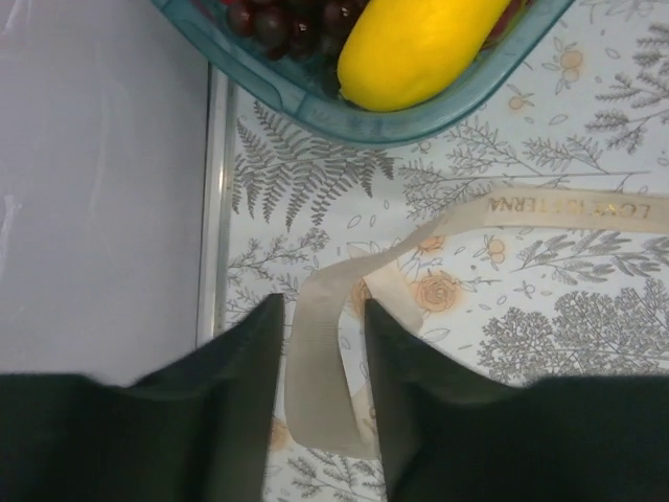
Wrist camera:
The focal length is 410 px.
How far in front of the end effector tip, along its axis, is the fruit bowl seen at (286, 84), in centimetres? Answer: About 13.1 cm
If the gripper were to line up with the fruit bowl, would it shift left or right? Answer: Left
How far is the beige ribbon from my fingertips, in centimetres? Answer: About 5.2 cm
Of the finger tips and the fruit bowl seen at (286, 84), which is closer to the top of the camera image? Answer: The fruit bowl seen at (286, 84)
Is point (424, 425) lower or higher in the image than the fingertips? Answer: Lower
